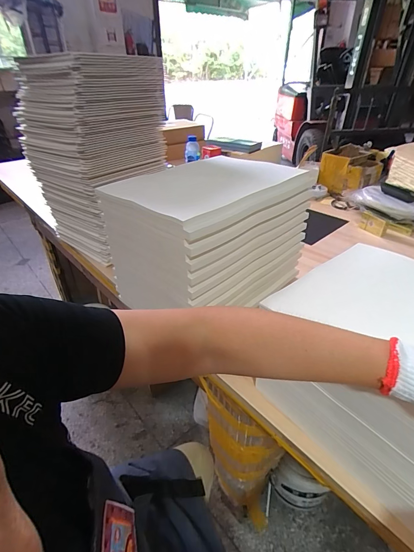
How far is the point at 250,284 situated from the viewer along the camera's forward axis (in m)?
0.64

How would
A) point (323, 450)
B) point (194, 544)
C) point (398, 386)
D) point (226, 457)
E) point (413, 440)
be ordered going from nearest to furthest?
point (398, 386), point (413, 440), point (323, 450), point (194, 544), point (226, 457)

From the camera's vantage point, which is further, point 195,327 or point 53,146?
point 53,146

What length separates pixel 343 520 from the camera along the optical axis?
3.339 feet

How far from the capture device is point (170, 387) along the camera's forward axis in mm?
1443

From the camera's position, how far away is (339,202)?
1216mm

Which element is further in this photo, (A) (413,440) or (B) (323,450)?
(B) (323,450)

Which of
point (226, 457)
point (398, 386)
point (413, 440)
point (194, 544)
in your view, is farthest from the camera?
point (226, 457)

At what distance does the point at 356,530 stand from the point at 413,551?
85.3 cm

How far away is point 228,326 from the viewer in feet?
1.10

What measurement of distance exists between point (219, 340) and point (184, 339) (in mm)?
38

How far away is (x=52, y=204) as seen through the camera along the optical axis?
91.8 centimetres

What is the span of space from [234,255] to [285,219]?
16.6cm

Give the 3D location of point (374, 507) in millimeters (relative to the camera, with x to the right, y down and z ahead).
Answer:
(212, 292, 386)

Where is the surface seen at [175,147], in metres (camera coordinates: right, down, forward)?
(-0.178, -0.720, 1.710)

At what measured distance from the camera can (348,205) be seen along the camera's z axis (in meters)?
1.18

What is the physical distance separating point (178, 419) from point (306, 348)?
46.60 inches

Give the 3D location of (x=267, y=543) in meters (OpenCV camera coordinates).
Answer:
(0.194, 0.860, 0.982)

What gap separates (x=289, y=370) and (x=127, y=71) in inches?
28.85

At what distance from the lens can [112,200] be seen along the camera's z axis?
573 mm

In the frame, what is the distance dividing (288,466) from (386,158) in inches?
46.70

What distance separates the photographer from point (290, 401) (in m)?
0.46

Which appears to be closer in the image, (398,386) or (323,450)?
(398,386)
